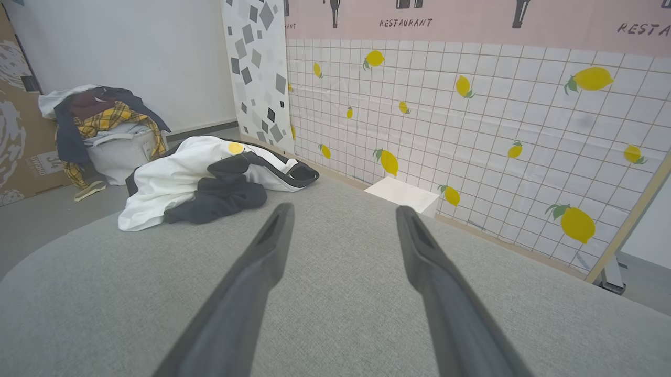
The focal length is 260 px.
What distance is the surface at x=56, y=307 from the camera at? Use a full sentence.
Along the camera's viewing axis, the surface at x=56, y=307 is 24.9 cm out.

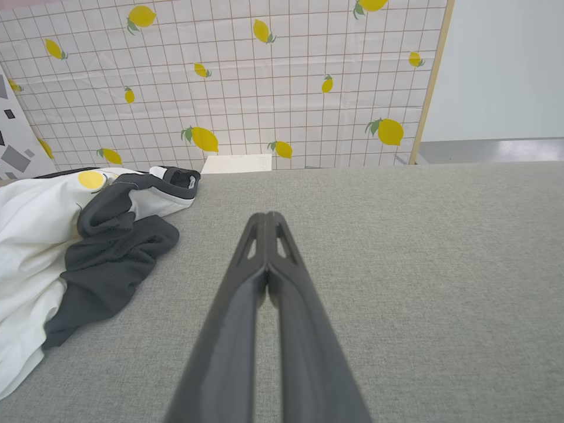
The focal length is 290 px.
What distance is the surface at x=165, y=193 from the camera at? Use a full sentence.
Along the camera's viewing axis, the surface at x=165, y=193 is 32.4 cm out.

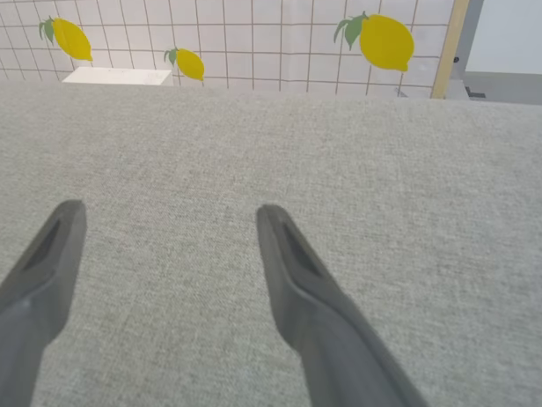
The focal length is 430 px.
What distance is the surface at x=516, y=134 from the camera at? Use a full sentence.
Along the camera's viewing axis, the surface at x=516, y=134 is 24.1 cm out.

